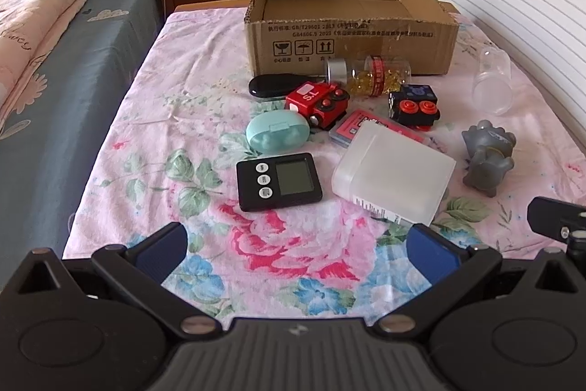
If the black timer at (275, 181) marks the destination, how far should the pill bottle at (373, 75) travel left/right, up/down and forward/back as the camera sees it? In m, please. 0.100 m to the left, 0.106 m down, 0.066 m back.
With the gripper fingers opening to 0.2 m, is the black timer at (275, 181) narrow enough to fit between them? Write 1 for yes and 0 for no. 1
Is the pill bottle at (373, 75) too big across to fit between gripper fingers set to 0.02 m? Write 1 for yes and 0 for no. 1
